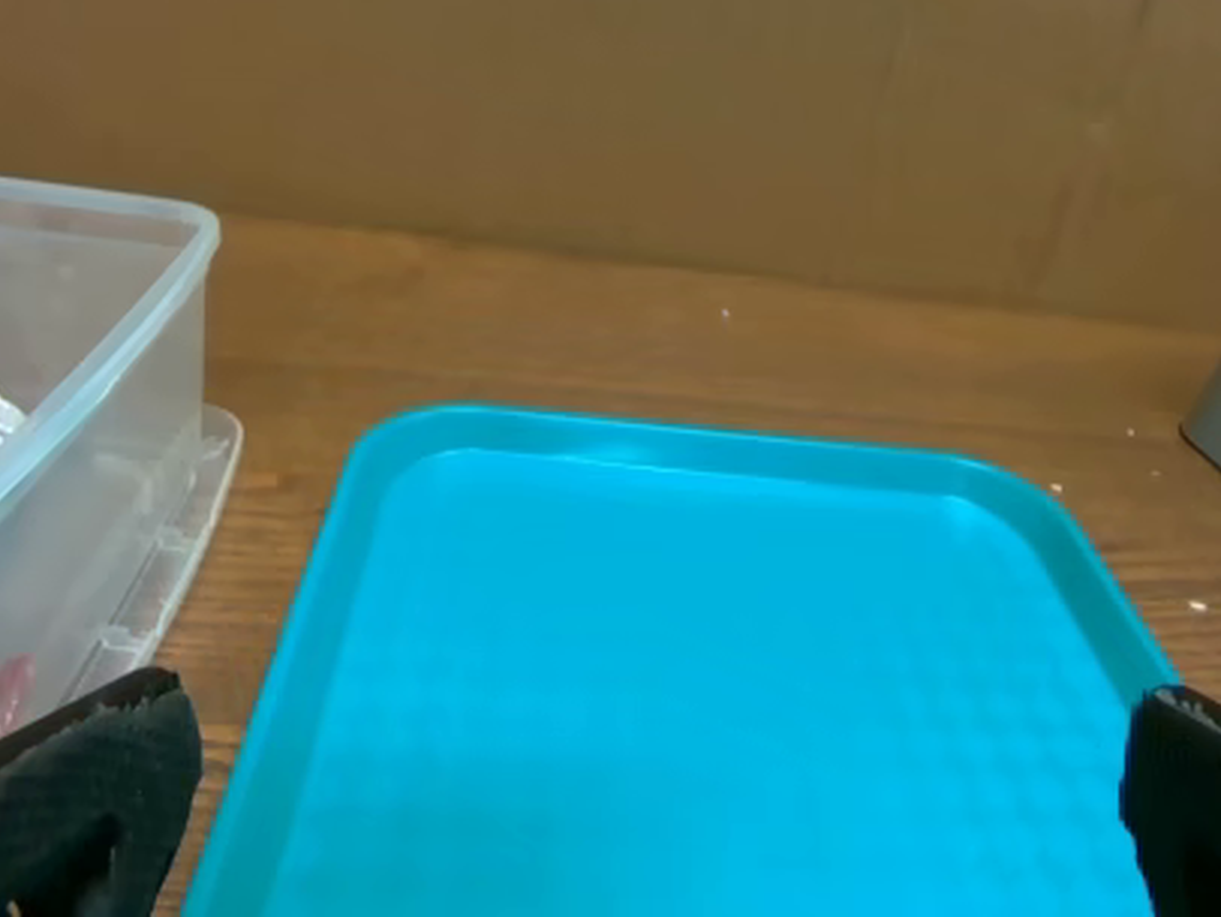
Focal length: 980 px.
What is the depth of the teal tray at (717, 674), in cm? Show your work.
Real span ≈ 30.2 cm
Edge pixels: (275, 661), (1165, 661)
Span in the image = 1165 − 275 = 890 px
Depth = focal length × real span ÷ span in the image = 980 × 30.2 ÷ 890 = 33.3 cm
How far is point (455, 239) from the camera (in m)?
0.61
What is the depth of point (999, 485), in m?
0.43
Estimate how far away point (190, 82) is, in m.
0.55
